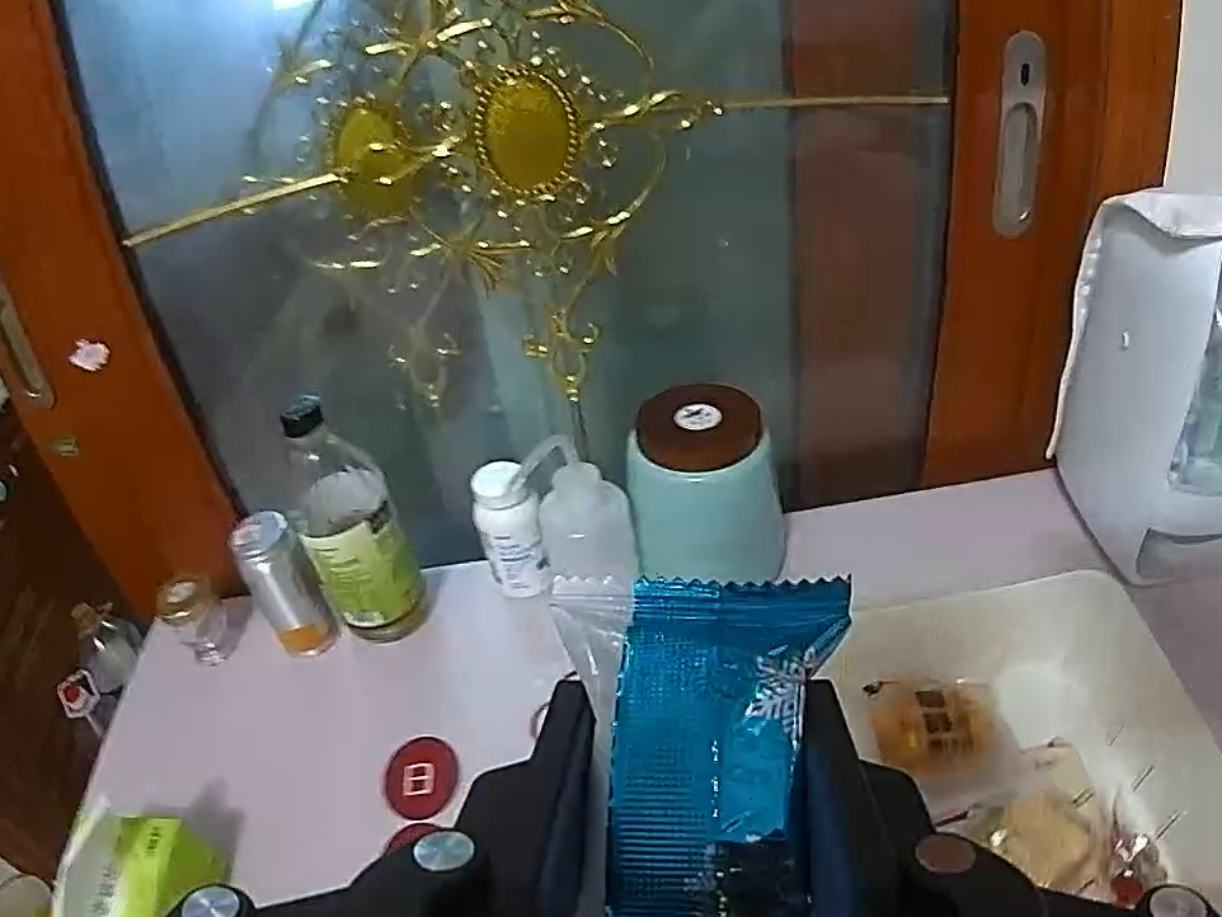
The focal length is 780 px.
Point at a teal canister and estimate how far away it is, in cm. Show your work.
Pixel: (703, 470)
Opposite edges: (630, 498), (775, 474)
Size in the image = √((775 − 630)² + (498 − 474)²) = 147 px
True size ≈ 9.9 cm
Depth = focal length × true size / size in the image = 780 × 9.9 / 147 = 52.5 cm
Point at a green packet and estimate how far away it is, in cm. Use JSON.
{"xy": [125, 871], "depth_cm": 34.0}
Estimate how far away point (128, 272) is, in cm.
44.0
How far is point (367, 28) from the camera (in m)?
0.392
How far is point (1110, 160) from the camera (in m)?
0.481
